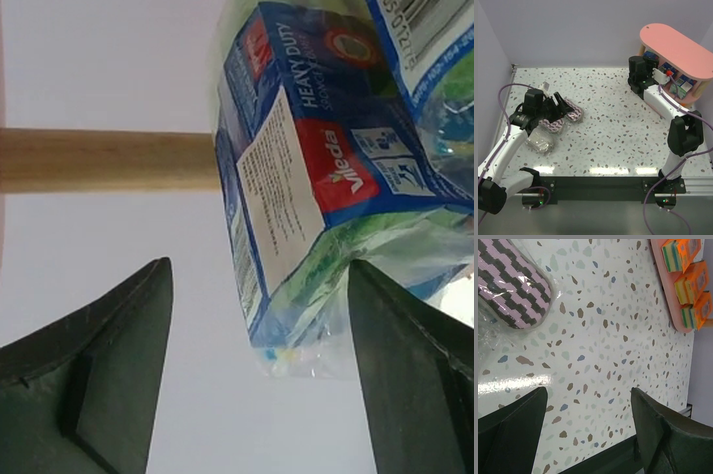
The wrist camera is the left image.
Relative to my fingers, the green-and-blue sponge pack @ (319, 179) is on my right.
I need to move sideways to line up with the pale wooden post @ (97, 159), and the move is 73 mm to the left.
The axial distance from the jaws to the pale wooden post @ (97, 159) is 84 mm.
